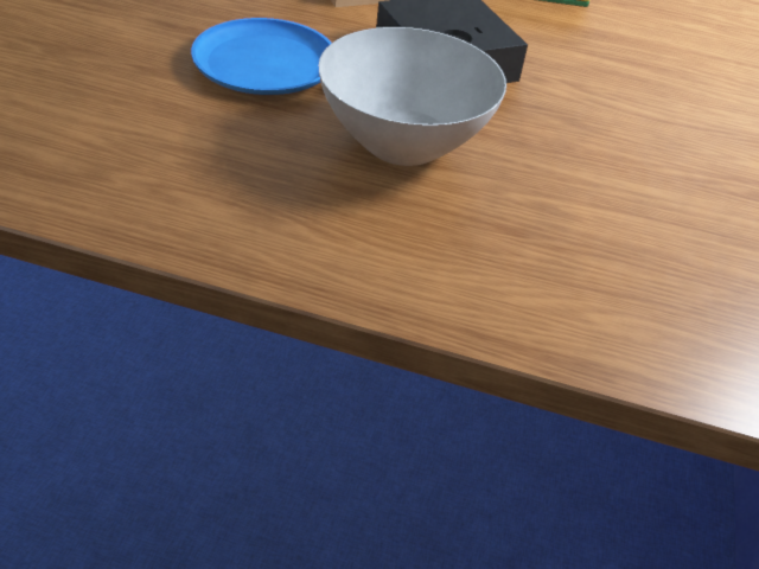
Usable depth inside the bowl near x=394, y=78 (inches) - 2.3 in
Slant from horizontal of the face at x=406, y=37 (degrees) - 76 degrees
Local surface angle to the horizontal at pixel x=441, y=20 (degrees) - 0 degrees
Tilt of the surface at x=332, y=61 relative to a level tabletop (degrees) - 72 degrees
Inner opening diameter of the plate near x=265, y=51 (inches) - 5.0 in
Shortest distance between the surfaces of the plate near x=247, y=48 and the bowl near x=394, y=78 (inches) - 1.8 in
